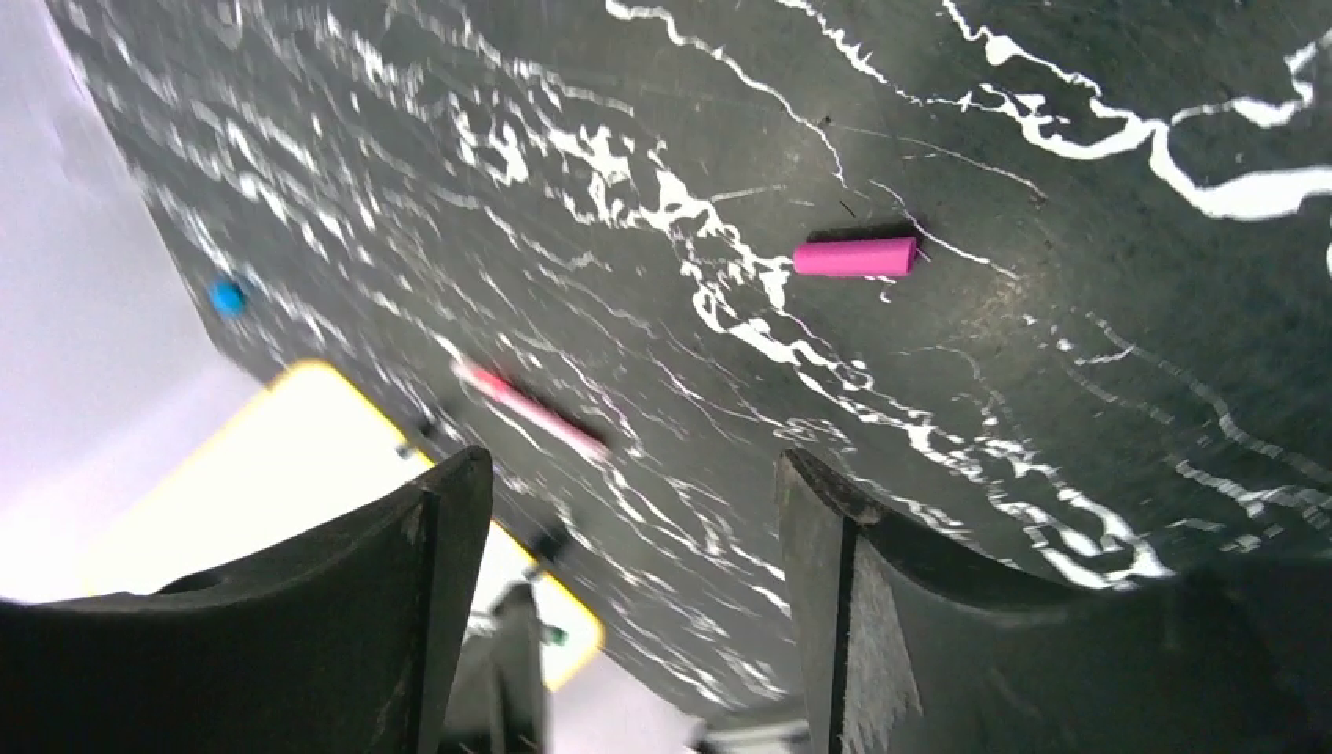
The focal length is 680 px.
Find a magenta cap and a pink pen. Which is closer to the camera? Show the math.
Magenta cap: at (880, 258), depth: about 21.7 cm
Pink pen: at (473, 376), depth: about 44.8 cm
Comparison: 21.7 < 44.8
Closer to the camera: magenta cap
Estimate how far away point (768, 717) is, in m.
0.594
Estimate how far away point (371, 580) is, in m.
0.089
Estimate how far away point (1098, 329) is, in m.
0.203
